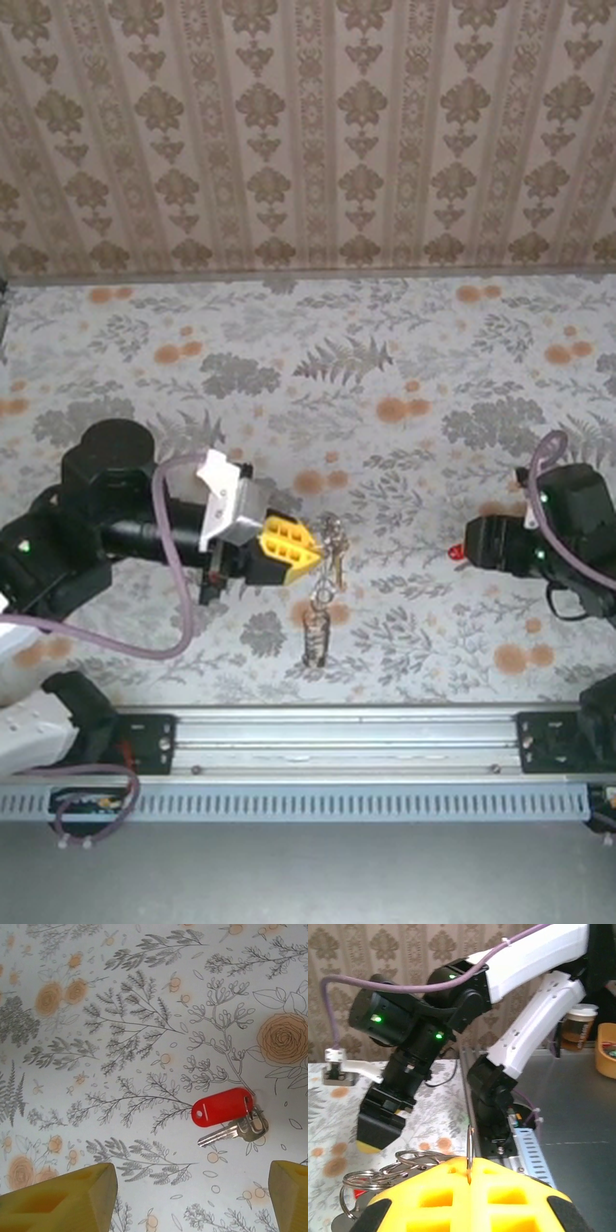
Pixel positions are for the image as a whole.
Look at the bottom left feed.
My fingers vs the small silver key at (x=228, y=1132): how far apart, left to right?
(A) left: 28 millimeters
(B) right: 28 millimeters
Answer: B
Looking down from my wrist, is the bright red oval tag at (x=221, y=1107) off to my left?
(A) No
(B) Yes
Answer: A
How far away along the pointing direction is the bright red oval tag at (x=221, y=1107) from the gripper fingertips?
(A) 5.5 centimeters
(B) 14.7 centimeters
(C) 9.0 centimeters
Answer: C
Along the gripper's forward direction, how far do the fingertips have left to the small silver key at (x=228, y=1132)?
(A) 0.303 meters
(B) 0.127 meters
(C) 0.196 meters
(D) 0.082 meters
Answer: D
